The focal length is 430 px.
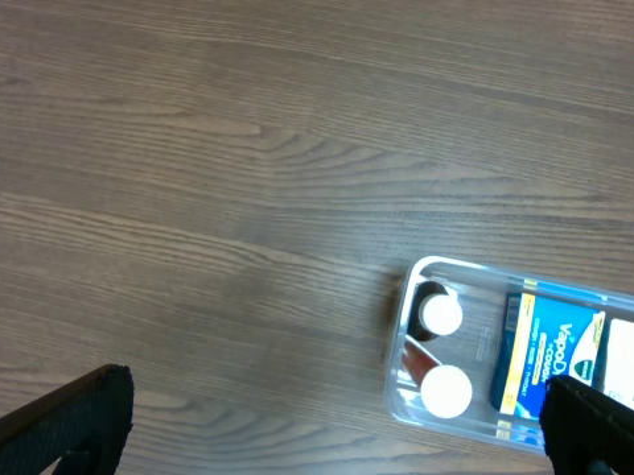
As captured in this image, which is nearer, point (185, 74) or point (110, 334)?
point (110, 334)

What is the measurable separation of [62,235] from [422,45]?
421 mm

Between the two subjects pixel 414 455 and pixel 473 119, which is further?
pixel 473 119

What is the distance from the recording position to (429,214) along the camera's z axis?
436 millimetres

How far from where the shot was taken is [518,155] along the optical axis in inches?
17.41

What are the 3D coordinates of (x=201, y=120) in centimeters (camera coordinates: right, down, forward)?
(-11.9, -12.1, 45.0)

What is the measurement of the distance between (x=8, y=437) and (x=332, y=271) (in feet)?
1.220

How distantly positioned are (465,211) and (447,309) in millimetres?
159

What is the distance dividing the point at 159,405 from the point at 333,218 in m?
0.249

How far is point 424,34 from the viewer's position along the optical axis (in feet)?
1.503

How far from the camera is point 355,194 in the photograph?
43.9 centimetres

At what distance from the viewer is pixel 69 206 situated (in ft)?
1.450

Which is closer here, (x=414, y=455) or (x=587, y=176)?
(x=414, y=455)

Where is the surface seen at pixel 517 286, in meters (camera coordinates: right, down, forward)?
(0.193, 0.048, 0.403)

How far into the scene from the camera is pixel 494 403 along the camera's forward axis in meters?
0.394

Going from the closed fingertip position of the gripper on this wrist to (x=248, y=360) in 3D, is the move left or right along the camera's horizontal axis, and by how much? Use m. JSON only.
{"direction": "left", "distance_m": 0.069}

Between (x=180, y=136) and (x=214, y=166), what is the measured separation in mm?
48

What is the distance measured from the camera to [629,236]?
1.414ft

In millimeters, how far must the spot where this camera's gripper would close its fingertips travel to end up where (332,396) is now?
344

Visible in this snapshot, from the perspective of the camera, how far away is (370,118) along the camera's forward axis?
448mm

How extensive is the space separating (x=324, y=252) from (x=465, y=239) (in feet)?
0.476

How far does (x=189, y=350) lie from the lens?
1.391 feet

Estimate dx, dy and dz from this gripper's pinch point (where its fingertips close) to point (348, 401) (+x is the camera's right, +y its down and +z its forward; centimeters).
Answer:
(2.7, 12.6, 32.1)

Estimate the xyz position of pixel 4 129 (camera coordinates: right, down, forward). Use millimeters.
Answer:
(-320, -111, 452)

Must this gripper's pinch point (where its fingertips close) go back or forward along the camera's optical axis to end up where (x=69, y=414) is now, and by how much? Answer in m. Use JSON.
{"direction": "back", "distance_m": 0.019}
